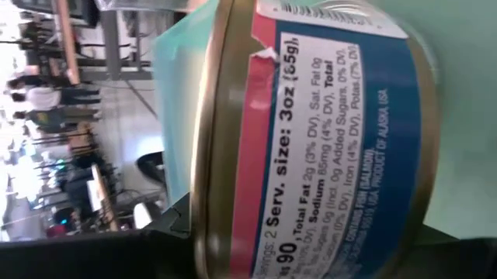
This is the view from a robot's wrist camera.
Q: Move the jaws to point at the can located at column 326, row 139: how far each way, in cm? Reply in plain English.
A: The gripper is lined up with the can located at column 326, row 139 once it moves 0.7 cm to the right and 3.7 cm up.
